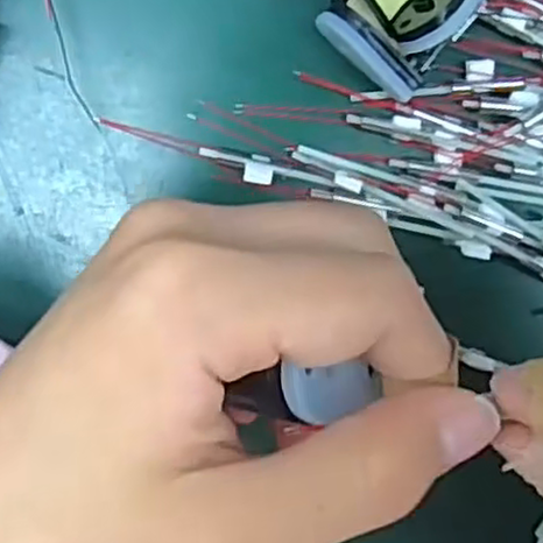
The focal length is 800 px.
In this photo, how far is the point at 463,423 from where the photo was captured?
15.3 cm

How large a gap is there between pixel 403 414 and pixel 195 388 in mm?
40

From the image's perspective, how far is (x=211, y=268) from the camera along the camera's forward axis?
13.4cm

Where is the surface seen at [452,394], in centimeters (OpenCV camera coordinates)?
(3.4, 2.2, 15.3)

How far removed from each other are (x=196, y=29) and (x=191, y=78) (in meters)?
0.016

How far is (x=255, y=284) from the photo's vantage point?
5.37 inches

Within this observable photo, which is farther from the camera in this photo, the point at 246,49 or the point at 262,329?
the point at 246,49

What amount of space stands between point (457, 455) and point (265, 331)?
45 millimetres

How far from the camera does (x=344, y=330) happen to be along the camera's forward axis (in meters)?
0.142

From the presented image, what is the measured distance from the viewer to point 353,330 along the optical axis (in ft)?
0.467

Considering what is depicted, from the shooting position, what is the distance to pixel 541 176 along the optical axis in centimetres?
24.9

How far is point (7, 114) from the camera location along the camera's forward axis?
240 millimetres

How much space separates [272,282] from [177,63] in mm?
136

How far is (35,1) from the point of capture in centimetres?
23.3

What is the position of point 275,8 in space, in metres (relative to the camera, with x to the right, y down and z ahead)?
(0.001, -0.084, 0.249)

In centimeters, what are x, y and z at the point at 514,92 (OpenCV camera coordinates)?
(7.5, -5.5, 24.1)

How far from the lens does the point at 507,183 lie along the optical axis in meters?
0.249

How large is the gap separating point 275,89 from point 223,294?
0.452 feet

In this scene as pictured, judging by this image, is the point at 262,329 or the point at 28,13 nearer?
the point at 262,329
